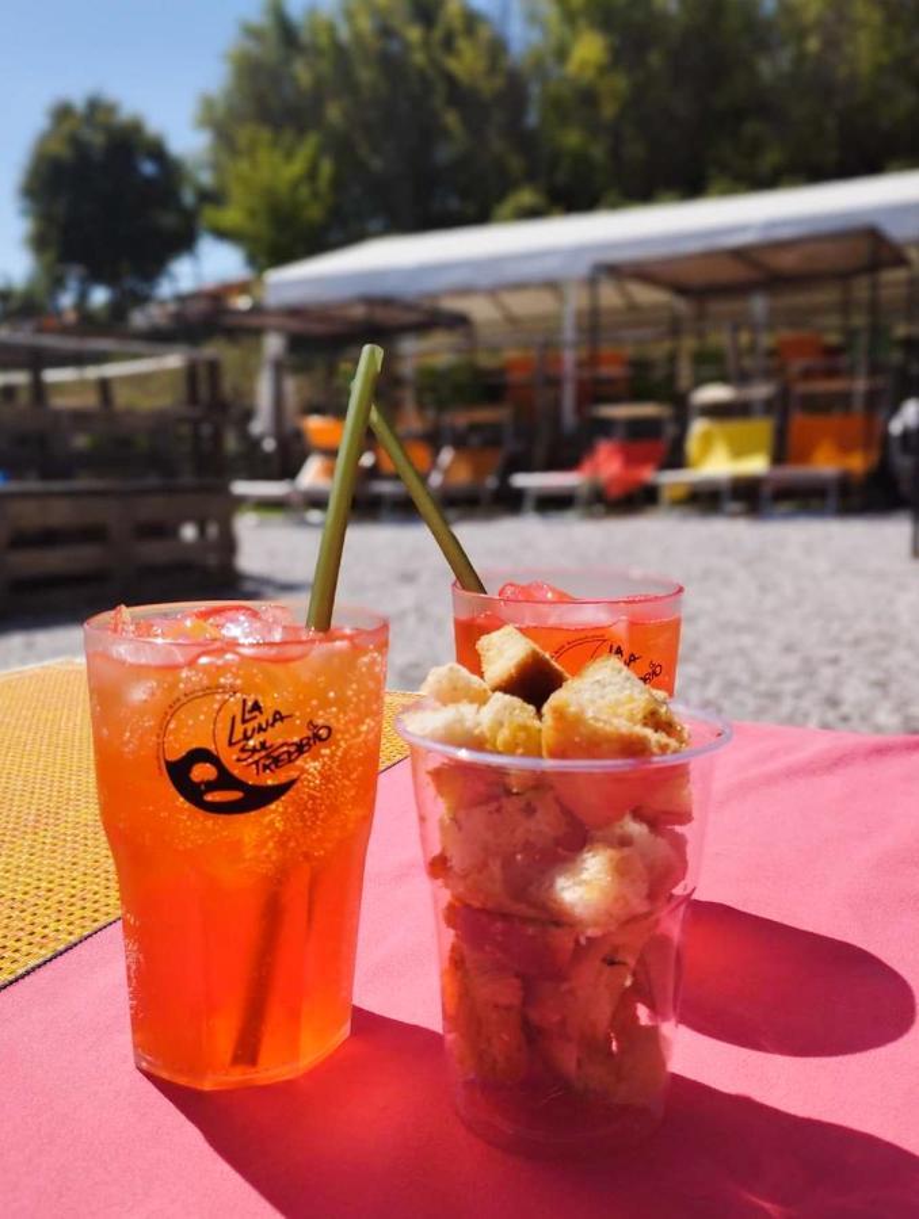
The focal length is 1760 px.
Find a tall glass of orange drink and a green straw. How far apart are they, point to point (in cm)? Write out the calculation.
Tall glass of orange drink: pixel (235, 826), depth ≈ 45.9 cm
Green straw: pixel (319, 625), depth ≈ 47.6 cm
Offset across the image ≈ 5.6 cm
Depth offset = 47.6 - 45.9 = 1.7 cm
Total distance = sqrt(offset across the image^2 + depth offset^2) = sqrt(5.6^2 + 1.7^2) = 5.9 cm
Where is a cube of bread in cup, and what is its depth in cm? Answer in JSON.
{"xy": [609, 715], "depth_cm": 43.4}
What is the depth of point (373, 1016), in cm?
50.6
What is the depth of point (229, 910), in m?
0.47
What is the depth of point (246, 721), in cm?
45.3
